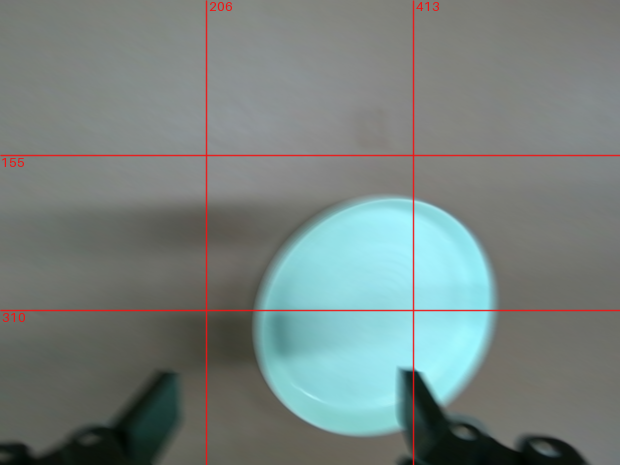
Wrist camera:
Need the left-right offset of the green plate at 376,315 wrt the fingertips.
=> right by 5.9 cm
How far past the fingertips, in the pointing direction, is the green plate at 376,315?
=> approximately 12.4 cm
